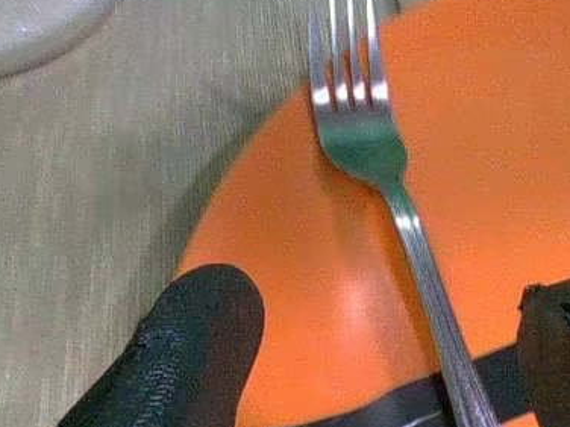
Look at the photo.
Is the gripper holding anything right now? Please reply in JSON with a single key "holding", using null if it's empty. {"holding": null}
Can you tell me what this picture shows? A shiny metal fork lies across a round orange plate on a greyish surface, with dark gripper fingers on either side and the edge of a pale, rounded object in the top left corner.
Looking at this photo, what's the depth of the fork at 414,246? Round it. Looks like 6 inches.
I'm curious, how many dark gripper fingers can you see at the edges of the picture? Two dark gripper fingers are visible.
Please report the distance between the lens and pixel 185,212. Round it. Close to 7 inches.
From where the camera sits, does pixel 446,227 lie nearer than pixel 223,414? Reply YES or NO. NO
